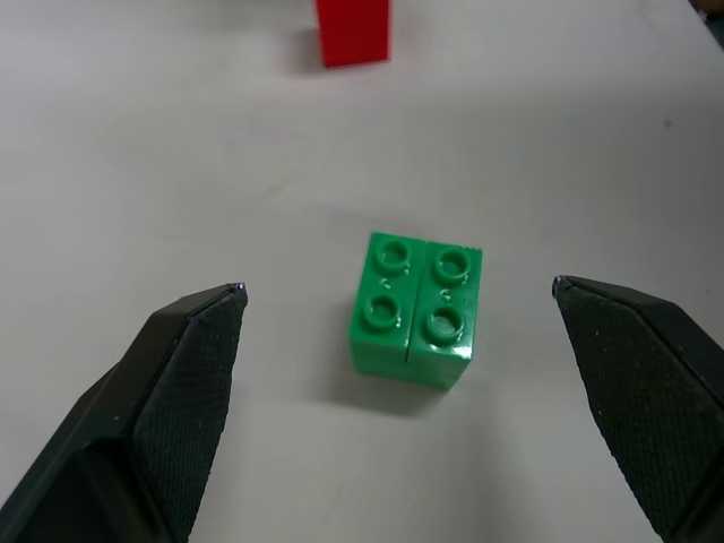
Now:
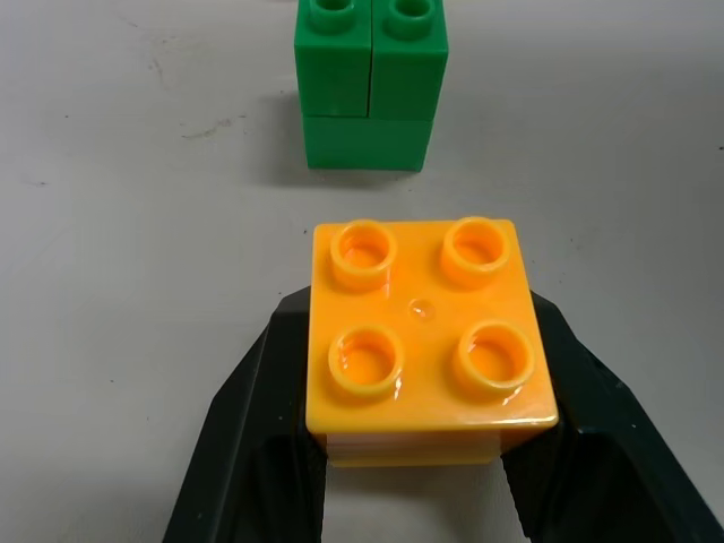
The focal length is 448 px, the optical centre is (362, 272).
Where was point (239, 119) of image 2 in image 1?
[298, 177]
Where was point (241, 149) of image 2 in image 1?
[304, 201]
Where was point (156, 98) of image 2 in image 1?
[234, 168]
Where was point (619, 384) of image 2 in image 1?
on the gripper
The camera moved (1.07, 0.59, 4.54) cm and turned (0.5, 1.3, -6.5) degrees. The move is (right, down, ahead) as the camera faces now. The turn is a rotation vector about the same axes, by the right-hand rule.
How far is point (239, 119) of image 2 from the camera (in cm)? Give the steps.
Same point in image 1: (298, 177)
Lens distortion: small
Corrected for the turn = (298, 177) rotated by (-0.5, -1.3, 6.5) degrees = (299, 174)
Disparity in x = 299 - 239 = 60 px
Pixels from centre = 299 - 362 = -63 px
Depth = (focal length * move right - pixels from centre * move ahead) / disparity = (448 * 1.07 - (-63) * 4.54) / 60 = (479.36 - (-286.02)) / 60 = 765.38 / 60 = 12.8 cm
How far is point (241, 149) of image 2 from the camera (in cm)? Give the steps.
Same point in image 1: (304, 201)
Lens distortion: small
Corrected for the turn = (304, 201) rotated by (-0.5, -1.3, 6.5) degrees = (302, 198)
Disparity in x = 302 - 241 = 61 px
Pixels from centre = 302 - 362 = -60 px
Depth = (focal length * move right - pixels from centre * move ahead) / disparity = (448 * 1.07 - (-60) * 4.54) / 61 = (479.36 - (-272.4)) / 61 = 751.76 / 61 = 12.3 cm
